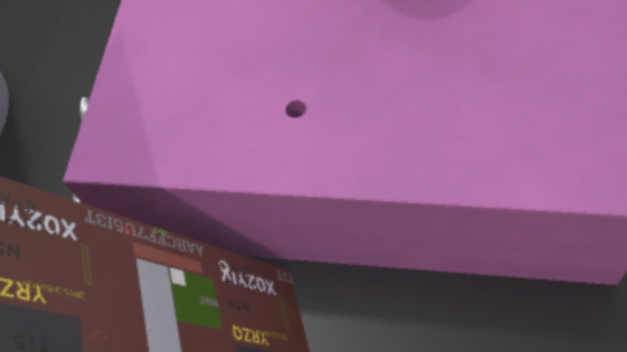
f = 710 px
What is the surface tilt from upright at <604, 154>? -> Around 90°.
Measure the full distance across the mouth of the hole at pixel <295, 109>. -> Around 7 millimeters.
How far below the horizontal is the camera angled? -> Around 59°.
